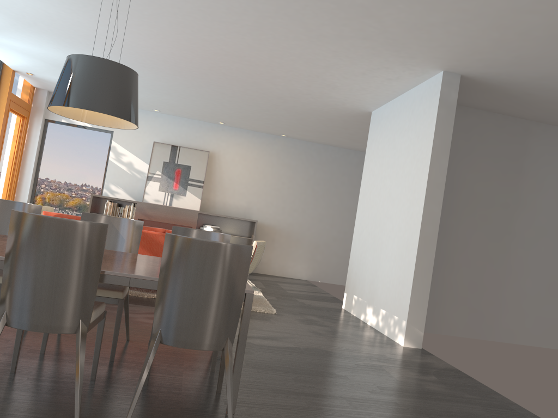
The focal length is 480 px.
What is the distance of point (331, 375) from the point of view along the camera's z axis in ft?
12.5

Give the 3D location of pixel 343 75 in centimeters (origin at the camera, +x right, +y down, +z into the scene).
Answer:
(82, -166, 623)

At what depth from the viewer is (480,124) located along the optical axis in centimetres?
672

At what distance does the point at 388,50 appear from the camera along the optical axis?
5175mm

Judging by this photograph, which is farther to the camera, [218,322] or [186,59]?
[186,59]

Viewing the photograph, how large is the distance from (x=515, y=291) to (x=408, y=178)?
2.44m

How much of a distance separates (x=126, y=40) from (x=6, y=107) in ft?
12.9

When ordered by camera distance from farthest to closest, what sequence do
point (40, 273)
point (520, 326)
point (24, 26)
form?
1. point (520, 326)
2. point (24, 26)
3. point (40, 273)

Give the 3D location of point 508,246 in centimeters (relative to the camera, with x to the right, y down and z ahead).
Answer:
(321, 58, 676)

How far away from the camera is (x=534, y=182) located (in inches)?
269

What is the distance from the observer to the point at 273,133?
10820 millimetres

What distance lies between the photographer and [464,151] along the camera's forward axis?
6.67m

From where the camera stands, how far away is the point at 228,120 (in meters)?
10.2

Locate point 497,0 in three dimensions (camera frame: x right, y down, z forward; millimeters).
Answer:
(1737, -1629, 3845)

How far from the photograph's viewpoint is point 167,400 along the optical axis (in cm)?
278

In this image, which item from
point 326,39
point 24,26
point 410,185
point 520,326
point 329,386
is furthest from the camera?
point 520,326

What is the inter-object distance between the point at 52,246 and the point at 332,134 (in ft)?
26.3

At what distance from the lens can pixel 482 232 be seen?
669 centimetres

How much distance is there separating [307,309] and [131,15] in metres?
4.40

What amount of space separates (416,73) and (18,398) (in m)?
5.07

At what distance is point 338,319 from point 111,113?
14.5ft

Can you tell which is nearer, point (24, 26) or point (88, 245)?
point (88, 245)

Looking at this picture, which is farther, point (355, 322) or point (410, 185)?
point (355, 322)
